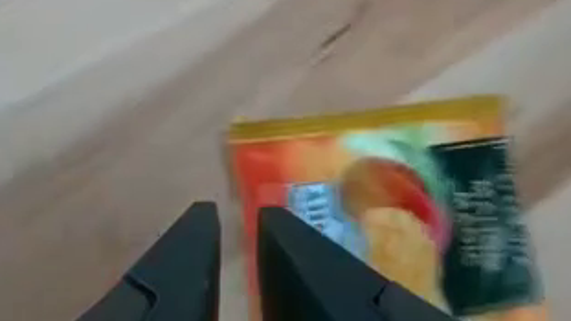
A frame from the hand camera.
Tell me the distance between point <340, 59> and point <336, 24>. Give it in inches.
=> 0.4in
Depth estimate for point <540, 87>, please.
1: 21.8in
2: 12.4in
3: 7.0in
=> 3: 7.0in
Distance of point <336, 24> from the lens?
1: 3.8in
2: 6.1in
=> 2: 6.1in
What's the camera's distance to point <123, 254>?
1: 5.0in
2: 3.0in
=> 1: 5.0in
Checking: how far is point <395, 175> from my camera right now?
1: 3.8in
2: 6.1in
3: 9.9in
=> 2: 6.1in
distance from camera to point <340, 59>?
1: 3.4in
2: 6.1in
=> 2: 6.1in
